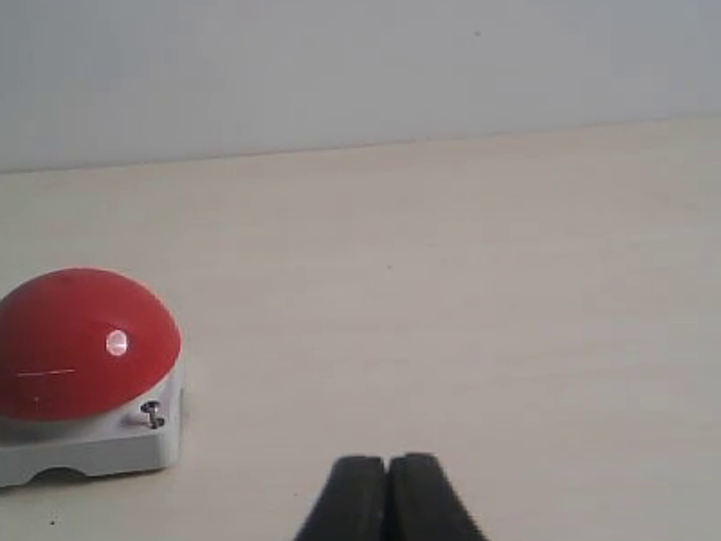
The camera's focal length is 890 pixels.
Q: distance between pixel (711, 15) and pixel (611, 71)? I need it in centimetres. Round it.
8
Between pixel (611, 71) and pixel (718, 433), which is at greater depth?
pixel (611, 71)
Give me the range from the camera to pixel (82, 383). I need it in centimetres. Round it.
37
Which has the larger depth value, pixel (595, 482) or pixel (711, 15)?
pixel (711, 15)
Compared with pixel (453, 293), is pixel (583, 412) closer to the camera? Yes or no?
Yes
What distance is there between pixel (595, 482) and pixel (718, 433)? I need it in centimetres. Round it.
7
